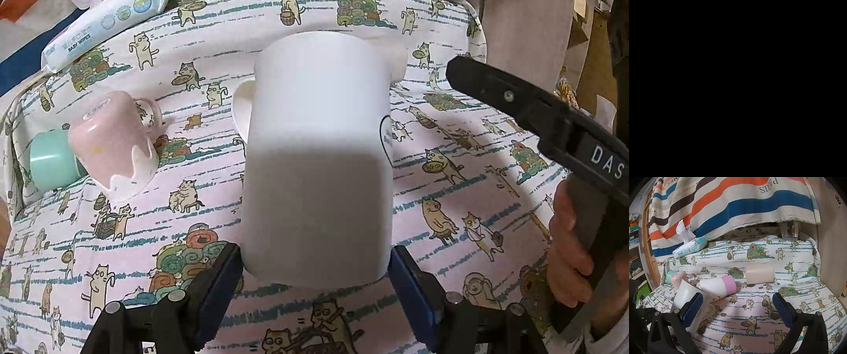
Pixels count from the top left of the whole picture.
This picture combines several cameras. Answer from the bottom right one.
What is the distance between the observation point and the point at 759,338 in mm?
121

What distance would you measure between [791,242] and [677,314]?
37.9 centimetres

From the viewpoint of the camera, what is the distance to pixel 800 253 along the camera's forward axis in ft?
0.912

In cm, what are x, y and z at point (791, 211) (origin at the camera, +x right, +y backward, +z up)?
(17.4, -18.1, 18.7)

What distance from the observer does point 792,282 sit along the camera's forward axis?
12.25 inches

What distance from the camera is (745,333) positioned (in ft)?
0.461

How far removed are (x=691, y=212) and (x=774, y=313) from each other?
0.581 m

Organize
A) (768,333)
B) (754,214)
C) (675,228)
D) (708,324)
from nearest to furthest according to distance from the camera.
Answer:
(768,333), (708,324), (754,214), (675,228)

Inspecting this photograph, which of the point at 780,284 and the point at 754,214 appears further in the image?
the point at 780,284

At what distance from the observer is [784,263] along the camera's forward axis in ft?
1.017

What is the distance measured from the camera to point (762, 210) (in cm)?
26.8

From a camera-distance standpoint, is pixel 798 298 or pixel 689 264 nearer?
pixel 798 298

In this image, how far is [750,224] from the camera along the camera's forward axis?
27.0 cm

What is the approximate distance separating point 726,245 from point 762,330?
33.2 centimetres

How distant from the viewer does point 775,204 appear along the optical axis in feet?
0.723

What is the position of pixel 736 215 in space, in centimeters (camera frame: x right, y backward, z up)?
(-0.6, -25.3, 19.2)

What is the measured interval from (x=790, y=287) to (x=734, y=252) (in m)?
0.250
